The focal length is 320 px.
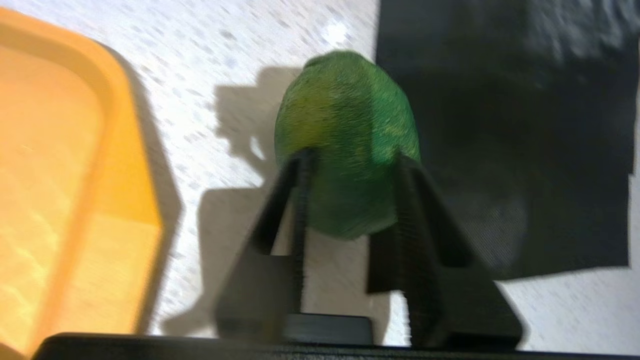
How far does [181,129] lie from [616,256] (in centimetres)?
30.7

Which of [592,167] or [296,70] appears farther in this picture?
[592,167]

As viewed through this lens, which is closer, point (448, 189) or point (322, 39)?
point (322, 39)

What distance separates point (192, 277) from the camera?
0.140m

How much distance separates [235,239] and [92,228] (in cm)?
5.4

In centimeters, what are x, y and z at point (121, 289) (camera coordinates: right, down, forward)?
(-7.5, 4.0, 12.0)

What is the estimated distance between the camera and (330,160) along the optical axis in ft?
0.379

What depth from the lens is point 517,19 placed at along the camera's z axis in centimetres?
19.3

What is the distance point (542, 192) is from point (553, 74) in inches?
3.02

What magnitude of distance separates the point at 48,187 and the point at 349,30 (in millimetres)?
144

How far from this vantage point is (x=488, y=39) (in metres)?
0.186

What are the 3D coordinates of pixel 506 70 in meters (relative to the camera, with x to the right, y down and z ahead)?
(0.111, -0.067, 0.192)

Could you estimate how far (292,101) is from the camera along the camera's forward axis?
4.94 inches

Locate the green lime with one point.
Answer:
(345, 130)

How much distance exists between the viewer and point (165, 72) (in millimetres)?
132

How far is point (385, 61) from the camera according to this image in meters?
0.165

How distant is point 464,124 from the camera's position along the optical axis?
18.4 cm

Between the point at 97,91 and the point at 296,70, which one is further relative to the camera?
the point at 296,70
